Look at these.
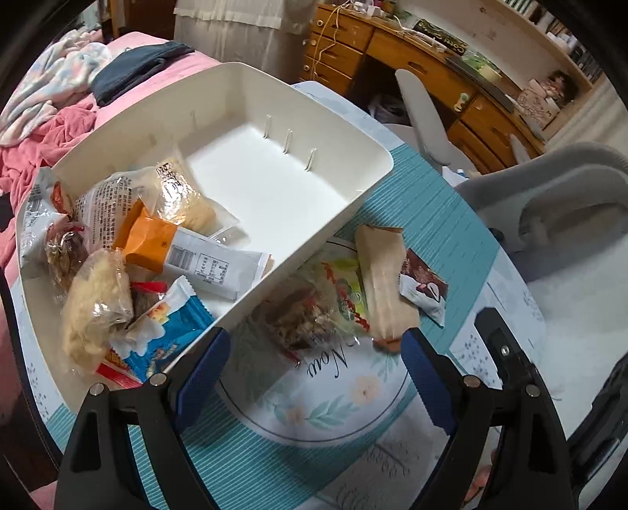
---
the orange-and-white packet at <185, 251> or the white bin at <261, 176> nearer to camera That would be the orange-and-white packet.
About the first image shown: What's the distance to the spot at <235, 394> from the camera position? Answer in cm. The depth is 17.9 centimetres.
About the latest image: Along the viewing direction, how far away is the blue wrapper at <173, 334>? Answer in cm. Depth: 13.4 centimetres.
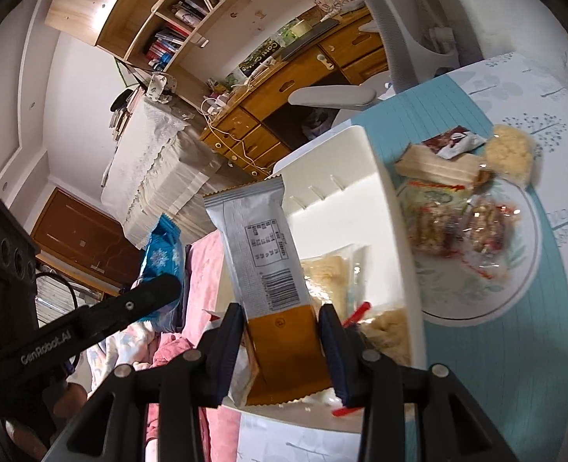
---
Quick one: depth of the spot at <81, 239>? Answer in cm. Looks like 238.3 centimetres.
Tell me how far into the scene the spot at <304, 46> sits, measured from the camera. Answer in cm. Estimated at 78.5 centimetres.
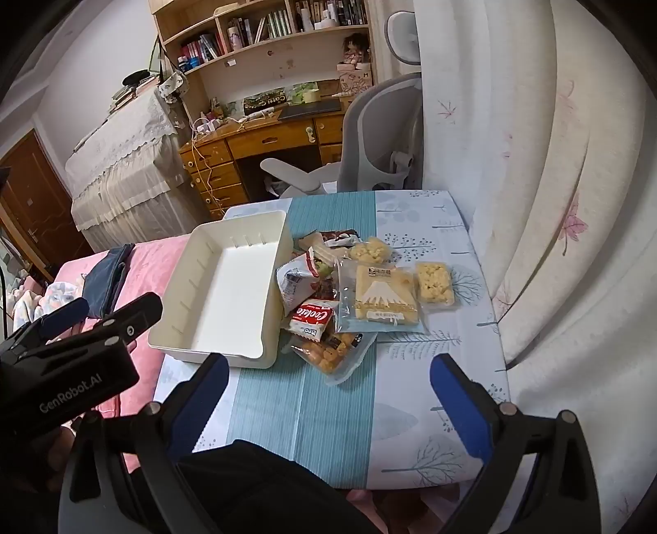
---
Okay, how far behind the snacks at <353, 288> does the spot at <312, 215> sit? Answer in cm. The spot at <312, 215> is 21.4 centimetres farther back.
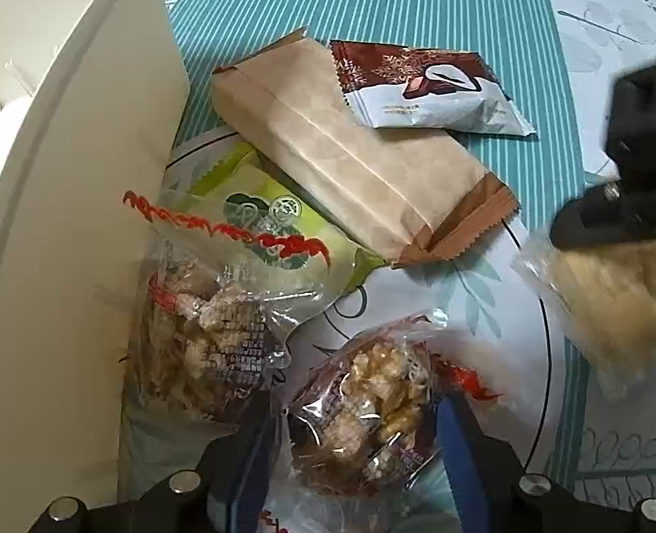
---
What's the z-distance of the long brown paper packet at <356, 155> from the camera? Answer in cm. It's roughly 14.6 centimetres from the lens.
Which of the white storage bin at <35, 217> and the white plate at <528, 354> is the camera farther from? My answer is the white plate.
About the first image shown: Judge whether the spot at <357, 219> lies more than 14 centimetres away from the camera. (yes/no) Yes.
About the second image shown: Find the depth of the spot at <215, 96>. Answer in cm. 135.0 centimetres, roughly.
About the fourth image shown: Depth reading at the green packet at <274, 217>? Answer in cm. Approximately 14.5 centimetres.
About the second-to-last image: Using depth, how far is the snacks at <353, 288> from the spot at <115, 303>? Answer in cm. Straight line: 99.7 centimetres.
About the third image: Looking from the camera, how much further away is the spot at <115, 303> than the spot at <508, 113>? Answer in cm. 53.6 centimetres.
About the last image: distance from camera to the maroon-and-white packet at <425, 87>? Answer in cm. Approximately 15.3 centimetres.
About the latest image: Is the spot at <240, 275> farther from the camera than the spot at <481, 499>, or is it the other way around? It's the spot at <240, 275>.
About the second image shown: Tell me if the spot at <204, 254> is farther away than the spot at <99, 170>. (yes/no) No.
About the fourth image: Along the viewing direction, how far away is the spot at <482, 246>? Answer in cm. The camera is 15.5 centimetres from the spot at <482, 246>.
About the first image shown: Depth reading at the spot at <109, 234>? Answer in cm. Depth: 14.1 centimetres.
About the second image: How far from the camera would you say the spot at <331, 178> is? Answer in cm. Roughly 34.6 centimetres from the viewpoint.
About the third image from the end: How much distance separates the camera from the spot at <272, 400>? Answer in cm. 9.4 centimetres.
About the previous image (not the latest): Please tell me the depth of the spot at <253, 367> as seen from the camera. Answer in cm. Its depth is about 38.9 centimetres.
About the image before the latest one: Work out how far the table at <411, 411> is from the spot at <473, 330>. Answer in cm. ~17.8 centimetres
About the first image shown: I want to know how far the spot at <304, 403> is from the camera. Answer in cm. 18.8 centimetres or so.
